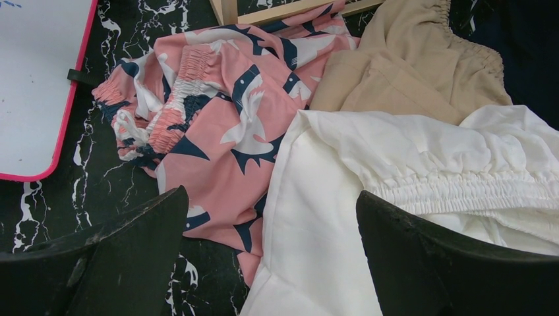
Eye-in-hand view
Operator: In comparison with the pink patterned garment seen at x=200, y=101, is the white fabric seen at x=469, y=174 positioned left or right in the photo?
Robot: Right
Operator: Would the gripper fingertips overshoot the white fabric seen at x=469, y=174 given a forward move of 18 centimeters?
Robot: Yes
